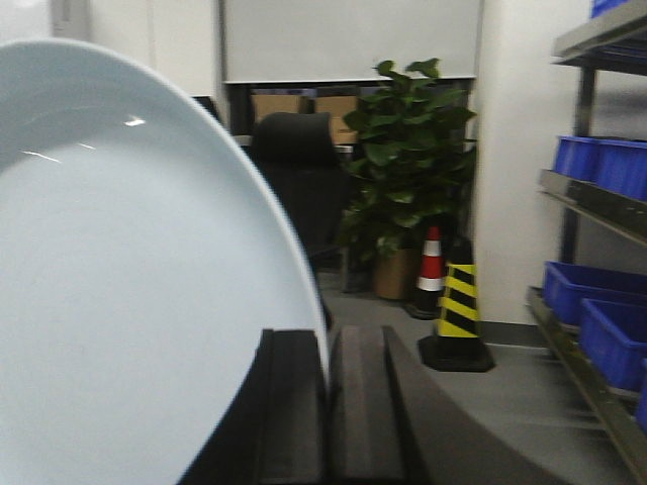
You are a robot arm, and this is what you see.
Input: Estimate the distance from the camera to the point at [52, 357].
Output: 6.6 in
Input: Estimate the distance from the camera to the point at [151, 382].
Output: 6.3 in
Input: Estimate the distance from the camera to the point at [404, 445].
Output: 3.0 in
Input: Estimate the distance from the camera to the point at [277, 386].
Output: 3.4 in
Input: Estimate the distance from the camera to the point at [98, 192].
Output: 6.6 in
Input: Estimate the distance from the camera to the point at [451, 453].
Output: 2.6 in
